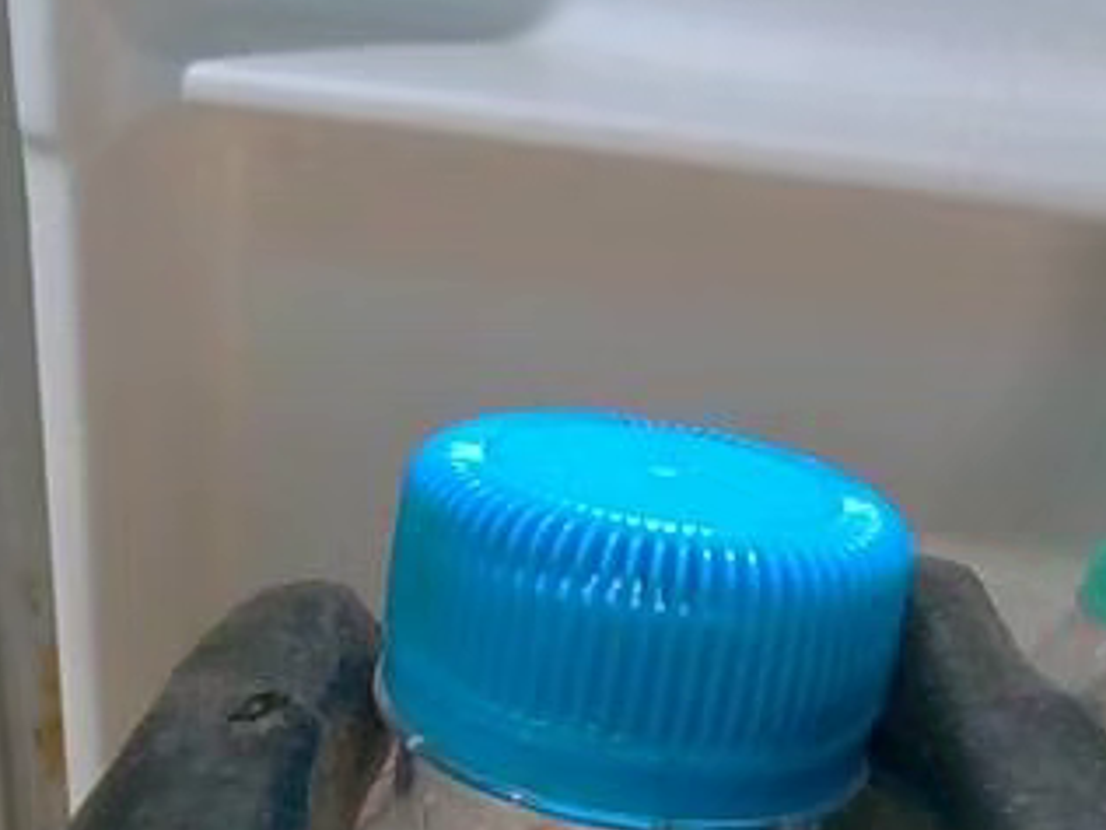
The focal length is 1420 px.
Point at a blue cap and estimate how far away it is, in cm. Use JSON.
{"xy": [645, 614], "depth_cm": 7.2}
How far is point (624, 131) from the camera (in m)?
0.30
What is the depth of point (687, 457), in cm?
8.5
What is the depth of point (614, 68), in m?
0.33
